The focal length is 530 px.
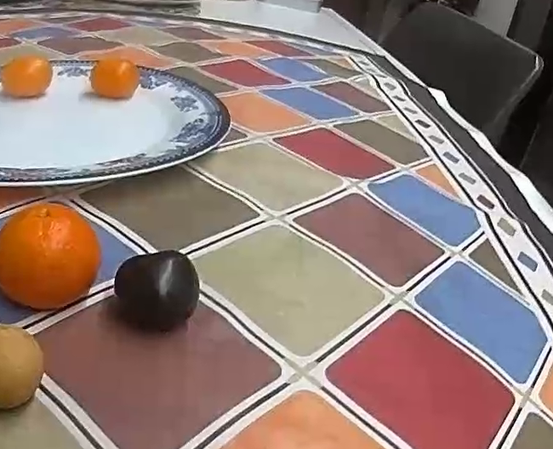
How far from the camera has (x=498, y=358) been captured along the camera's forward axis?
22.4 cm

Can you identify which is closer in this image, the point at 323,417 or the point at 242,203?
the point at 323,417

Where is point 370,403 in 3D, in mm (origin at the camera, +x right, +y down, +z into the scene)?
(35, 62, 179)

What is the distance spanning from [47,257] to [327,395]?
107 millimetres

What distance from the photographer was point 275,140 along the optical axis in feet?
1.173

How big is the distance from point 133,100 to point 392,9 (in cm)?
207.6

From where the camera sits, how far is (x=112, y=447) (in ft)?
0.447

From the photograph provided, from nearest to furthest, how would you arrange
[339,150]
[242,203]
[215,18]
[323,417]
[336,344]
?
[323,417] → [336,344] → [242,203] → [339,150] → [215,18]

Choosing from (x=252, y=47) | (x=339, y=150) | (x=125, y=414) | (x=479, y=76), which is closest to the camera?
(x=125, y=414)

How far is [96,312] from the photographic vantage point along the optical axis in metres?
0.181

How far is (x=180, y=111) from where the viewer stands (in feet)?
1.129

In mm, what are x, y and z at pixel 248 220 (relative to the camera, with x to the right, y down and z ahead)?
(-13, -2, 260)

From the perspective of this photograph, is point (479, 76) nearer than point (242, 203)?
No

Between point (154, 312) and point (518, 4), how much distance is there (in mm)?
1946

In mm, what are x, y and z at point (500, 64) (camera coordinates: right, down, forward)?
(309, -238, 660)

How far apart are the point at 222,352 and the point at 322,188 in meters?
0.154

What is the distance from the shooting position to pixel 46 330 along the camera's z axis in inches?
6.63

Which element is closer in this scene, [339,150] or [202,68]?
[339,150]

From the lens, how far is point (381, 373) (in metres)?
0.193

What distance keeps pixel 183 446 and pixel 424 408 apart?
0.308 feet

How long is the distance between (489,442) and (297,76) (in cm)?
41.5

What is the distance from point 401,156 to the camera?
39.9 cm

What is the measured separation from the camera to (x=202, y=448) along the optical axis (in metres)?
0.145
